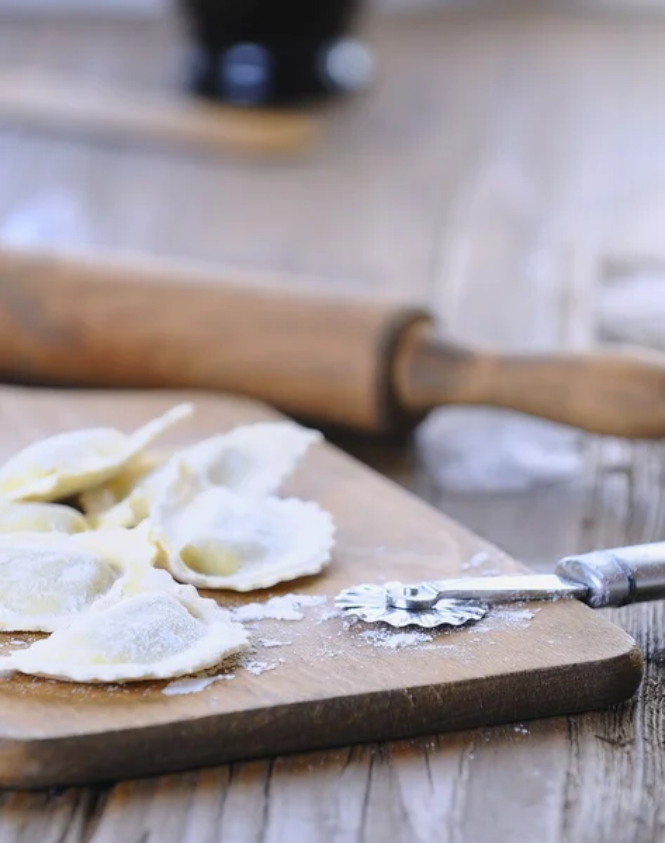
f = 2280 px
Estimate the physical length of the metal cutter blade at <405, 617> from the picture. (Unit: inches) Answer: 1.6 inches
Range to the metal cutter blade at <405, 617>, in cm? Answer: 60.9 centimeters
